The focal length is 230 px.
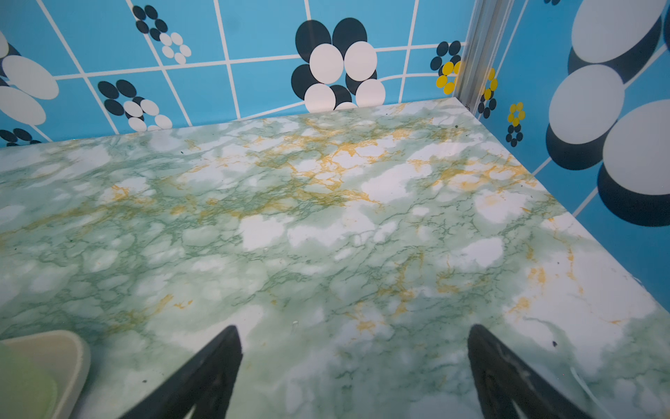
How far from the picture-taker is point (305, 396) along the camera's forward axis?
14.6 centimetres

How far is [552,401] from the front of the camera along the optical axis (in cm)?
6.1

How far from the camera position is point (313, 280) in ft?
0.645

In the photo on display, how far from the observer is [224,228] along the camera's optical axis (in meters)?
0.236

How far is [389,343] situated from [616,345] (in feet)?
0.502

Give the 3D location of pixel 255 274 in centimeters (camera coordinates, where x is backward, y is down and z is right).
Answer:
(-20.1, 5.8, -8.4)

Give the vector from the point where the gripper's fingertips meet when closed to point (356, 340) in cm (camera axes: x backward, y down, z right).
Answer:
(-7.2, 4.1, 0.3)

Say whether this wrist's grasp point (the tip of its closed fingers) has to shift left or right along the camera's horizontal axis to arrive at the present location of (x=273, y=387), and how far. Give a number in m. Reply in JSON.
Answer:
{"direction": "left", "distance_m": 0.050}

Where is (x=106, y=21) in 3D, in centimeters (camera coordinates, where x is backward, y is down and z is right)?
(-31.5, -22.7, -33.2)

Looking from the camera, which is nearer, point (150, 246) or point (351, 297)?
point (351, 297)

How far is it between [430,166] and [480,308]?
160 millimetres

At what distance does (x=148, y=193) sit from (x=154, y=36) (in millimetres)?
223

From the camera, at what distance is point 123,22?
1.043 ft

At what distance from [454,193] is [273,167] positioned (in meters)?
0.217

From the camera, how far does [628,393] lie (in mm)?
142

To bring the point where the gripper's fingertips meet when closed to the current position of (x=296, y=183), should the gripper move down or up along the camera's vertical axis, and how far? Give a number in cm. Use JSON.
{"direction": "up", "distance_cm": 7.1}

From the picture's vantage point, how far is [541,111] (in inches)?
12.46

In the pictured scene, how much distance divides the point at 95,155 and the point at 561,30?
0.623 m

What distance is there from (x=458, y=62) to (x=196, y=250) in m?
0.471

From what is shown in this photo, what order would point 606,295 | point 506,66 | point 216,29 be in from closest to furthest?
point 606,295 → point 216,29 → point 506,66

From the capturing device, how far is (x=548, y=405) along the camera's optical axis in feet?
0.197

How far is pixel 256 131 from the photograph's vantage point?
0.356 meters

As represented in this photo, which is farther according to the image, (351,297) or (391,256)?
(391,256)

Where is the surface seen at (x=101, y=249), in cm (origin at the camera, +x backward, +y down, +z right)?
(-22.4, 4.2, -24.2)

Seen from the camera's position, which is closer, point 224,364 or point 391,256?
point 224,364

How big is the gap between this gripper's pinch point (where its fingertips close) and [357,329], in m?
0.084

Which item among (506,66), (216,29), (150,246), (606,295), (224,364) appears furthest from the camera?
(506,66)
